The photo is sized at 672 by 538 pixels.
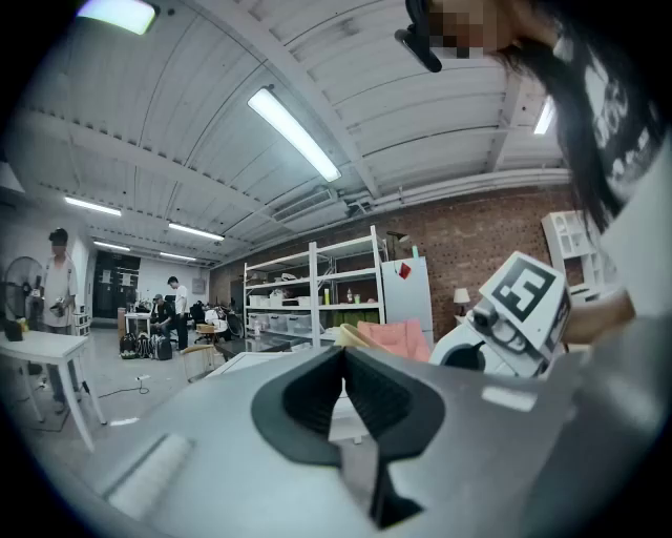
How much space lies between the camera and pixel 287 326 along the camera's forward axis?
2.527m

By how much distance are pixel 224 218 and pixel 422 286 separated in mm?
4126

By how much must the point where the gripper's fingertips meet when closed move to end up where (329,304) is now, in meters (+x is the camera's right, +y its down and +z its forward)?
(-0.183, 0.498, 2.310)

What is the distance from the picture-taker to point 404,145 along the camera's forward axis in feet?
5.604

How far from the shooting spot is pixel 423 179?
2.327 m

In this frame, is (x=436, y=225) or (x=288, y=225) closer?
(x=436, y=225)

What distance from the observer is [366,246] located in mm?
2449

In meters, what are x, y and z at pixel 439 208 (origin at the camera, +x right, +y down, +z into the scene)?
(1.652, -1.009, 2.298)

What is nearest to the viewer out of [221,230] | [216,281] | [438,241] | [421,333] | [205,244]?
[421,333]

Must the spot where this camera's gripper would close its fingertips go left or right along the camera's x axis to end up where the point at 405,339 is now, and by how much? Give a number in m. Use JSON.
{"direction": "right", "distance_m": 0.665}

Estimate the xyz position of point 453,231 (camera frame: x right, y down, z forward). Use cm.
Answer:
(178.1, -59.0, 216.2)

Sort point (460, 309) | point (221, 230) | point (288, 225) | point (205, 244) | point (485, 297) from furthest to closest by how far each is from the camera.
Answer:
point (205, 244)
point (221, 230)
point (288, 225)
point (460, 309)
point (485, 297)

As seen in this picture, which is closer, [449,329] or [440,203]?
[449,329]

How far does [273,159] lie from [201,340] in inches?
200.94

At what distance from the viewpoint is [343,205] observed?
8.445ft

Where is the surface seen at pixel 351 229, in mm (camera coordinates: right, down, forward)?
(212, -770, 3034)

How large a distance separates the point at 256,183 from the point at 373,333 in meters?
2.805

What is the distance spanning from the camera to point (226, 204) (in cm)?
262.2

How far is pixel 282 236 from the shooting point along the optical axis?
3861 mm

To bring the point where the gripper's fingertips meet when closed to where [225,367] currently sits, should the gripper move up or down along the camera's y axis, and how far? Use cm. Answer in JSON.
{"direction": "down", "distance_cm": 47.4}

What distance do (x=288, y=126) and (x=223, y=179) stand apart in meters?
1.674

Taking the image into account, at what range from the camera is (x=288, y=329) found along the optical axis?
8.127 feet

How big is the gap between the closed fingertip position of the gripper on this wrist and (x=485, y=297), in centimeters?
15.7

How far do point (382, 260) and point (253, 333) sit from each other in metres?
3.076

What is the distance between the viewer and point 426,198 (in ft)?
7.279

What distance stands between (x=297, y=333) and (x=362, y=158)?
9.131 ft

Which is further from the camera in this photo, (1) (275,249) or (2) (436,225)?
(1) (275,249)
